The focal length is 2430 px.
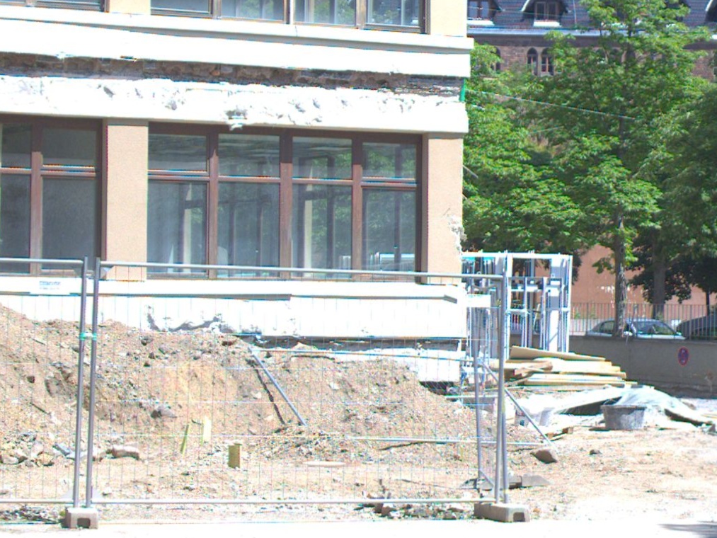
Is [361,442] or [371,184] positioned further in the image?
[371,184]

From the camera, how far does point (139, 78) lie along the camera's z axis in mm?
38992

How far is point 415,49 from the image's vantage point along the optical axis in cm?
4107

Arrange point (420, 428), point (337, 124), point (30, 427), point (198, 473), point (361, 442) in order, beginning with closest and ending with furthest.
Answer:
point (198, 473)
point (30, 427)
point (361, 442)
point (420, 428)
point (337, 124)

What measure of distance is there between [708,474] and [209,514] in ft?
26.8

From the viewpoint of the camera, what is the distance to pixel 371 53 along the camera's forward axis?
40692 millimetres

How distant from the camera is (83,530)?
56.5 ft

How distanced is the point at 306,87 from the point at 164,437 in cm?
1395

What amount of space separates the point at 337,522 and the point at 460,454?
26.0 ft

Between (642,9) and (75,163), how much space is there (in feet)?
83.4

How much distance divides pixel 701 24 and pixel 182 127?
2462 cm

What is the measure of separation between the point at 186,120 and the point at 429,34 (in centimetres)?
459

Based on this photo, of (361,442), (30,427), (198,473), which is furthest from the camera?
(361,442)

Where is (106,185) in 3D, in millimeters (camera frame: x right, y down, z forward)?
(-4214, -1378, 40659)

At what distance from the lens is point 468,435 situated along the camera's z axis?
93.9 feet

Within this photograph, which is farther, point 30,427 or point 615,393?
point 615,393

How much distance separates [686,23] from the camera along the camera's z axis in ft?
201

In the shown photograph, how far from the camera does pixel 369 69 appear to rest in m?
40.8

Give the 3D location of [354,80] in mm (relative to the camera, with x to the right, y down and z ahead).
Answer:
(-68, -3148, 40804)

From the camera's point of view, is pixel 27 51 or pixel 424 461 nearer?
pixel 424 461

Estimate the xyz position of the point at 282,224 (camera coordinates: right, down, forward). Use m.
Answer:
(-1.54, -0.88, 48.65)

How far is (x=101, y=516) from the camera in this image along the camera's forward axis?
18.2 m

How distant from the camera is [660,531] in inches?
720
